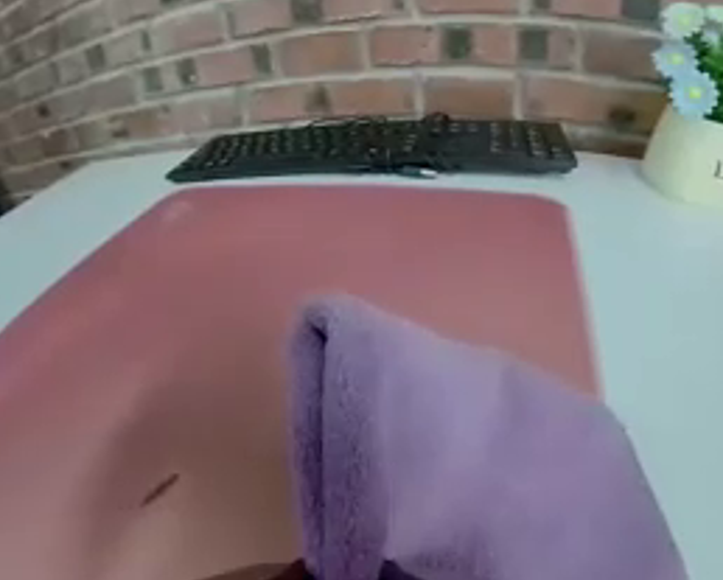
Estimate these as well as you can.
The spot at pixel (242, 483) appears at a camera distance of 6.0 in.
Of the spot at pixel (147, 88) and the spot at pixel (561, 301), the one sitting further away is the spot at pixel (147, 88).
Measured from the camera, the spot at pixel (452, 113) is 20.0 in away.
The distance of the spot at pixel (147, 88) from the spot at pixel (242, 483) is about 25.5 in.
